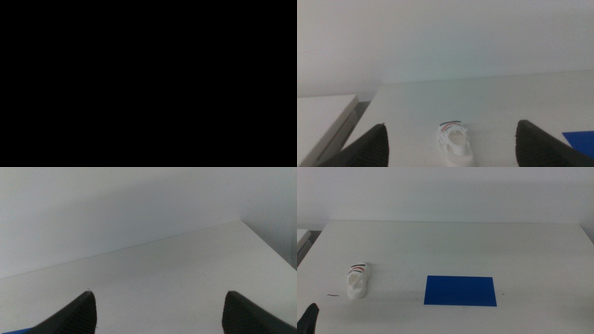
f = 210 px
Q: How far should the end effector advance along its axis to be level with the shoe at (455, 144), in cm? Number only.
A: 18.1
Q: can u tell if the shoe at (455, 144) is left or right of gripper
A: right
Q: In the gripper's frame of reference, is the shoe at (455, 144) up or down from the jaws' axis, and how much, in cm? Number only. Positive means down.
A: 14.7
